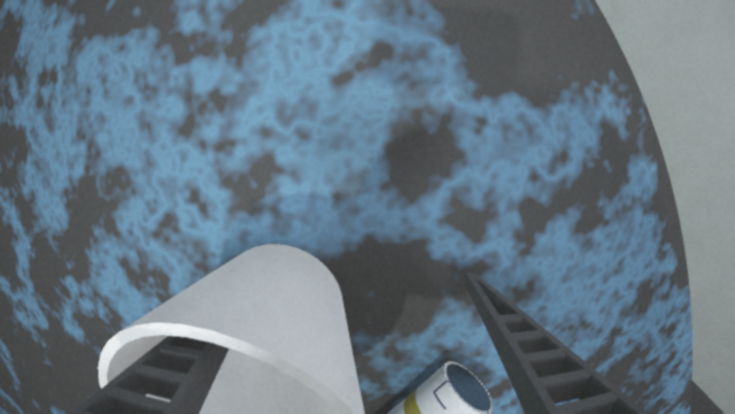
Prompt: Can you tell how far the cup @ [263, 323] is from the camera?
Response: 7.1cm

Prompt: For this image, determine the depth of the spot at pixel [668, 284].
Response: 14.8cm

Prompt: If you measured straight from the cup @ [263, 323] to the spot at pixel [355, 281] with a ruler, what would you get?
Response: 7.4cm

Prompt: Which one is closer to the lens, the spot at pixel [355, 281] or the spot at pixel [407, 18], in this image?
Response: the spot at pixel [407, 18]

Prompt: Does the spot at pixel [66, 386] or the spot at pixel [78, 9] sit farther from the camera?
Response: the spot at pixel [66, 386]

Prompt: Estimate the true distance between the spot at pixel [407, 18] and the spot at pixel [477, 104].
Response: 4.2cm

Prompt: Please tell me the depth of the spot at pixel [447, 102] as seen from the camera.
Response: 12.5cm

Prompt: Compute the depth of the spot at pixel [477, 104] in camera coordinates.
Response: 12.5cm

